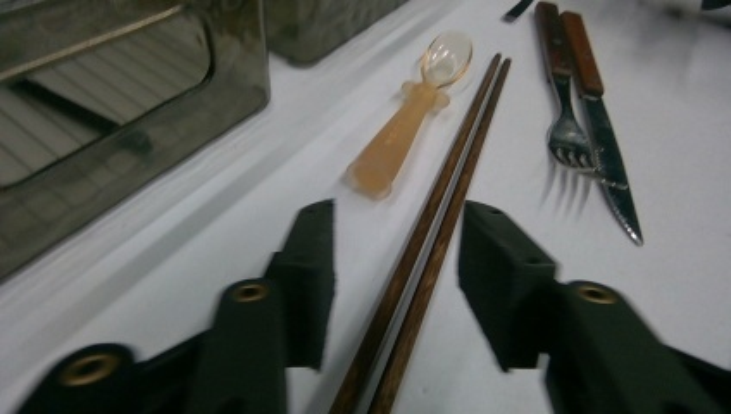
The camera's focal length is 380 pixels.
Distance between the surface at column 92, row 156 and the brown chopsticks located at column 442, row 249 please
5.2 inches
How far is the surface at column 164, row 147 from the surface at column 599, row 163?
8.2 inches
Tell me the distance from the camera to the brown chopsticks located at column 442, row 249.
6.0 inches
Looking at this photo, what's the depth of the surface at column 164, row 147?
5.9 inches
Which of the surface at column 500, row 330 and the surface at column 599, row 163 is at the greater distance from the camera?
The surface at column 599, row 163
